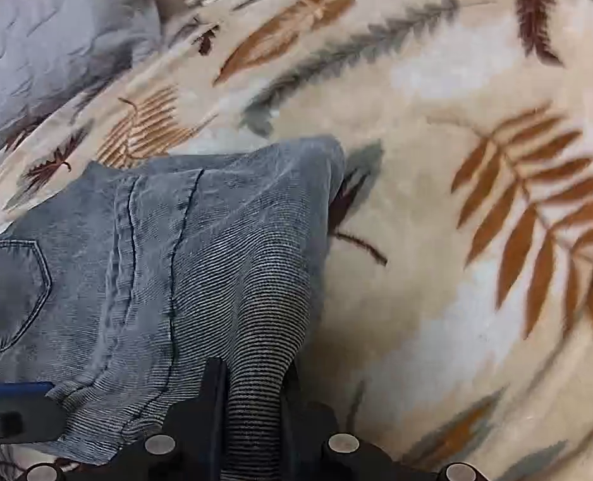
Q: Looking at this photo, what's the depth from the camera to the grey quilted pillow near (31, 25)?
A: 41.5 centimetres
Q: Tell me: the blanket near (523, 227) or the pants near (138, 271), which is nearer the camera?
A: the blanket
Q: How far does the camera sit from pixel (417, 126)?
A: 23.5 centimetres
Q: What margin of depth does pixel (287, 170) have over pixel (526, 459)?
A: 6.0 centimetres
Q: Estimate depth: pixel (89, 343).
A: 21.1 centimetres
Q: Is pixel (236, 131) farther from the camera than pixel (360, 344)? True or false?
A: true
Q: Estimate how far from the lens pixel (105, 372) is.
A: 18.9 centimetres
